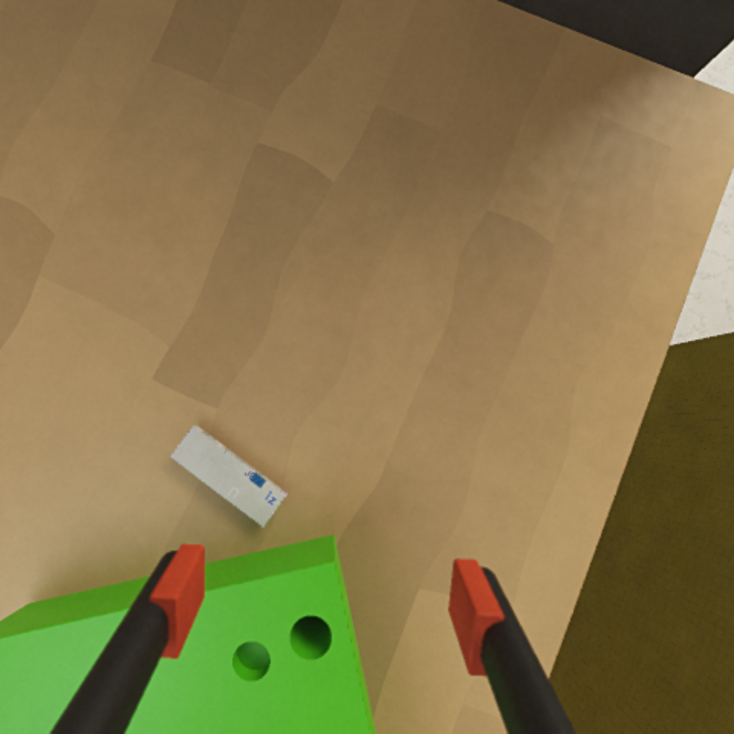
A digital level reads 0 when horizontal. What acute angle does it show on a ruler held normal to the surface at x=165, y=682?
Roughly 90°
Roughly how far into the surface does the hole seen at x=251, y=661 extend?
Roughly 1 cm
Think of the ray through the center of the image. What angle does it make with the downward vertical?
Roughly 8°
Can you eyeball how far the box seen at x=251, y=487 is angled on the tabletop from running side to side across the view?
Roughly 36°
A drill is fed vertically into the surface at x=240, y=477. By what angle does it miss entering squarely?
Roughly 0°
